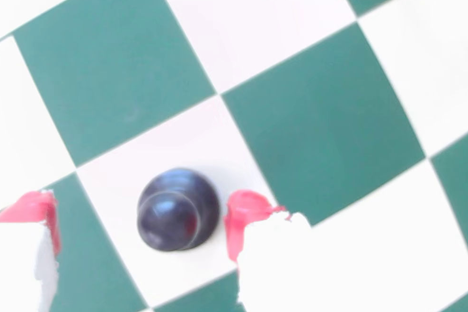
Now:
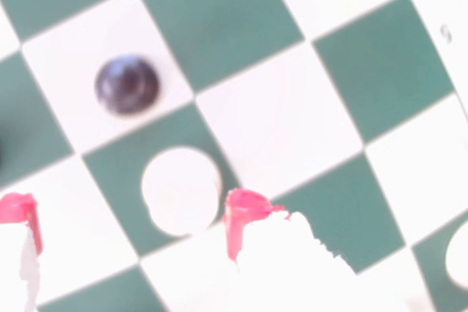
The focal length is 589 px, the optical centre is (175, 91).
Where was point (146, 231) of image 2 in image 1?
out of view
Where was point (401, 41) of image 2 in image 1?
out of view
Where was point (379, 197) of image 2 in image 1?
out of view
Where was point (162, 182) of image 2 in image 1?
out of view
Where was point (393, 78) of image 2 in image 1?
out of view
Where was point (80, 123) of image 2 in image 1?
out of view
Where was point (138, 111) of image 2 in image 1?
out of view
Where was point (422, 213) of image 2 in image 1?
out of view
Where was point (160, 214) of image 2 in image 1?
out of view
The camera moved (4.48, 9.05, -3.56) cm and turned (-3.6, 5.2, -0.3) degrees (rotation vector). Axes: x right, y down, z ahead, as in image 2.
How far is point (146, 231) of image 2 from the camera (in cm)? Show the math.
In image 1: out of view, so can't triangulate
Depth by eye ≈ 16.4 cm
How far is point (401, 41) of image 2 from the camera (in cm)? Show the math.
In image 1: out of view, so can't triangulate
Depth by eye ≈ 16.6 cm
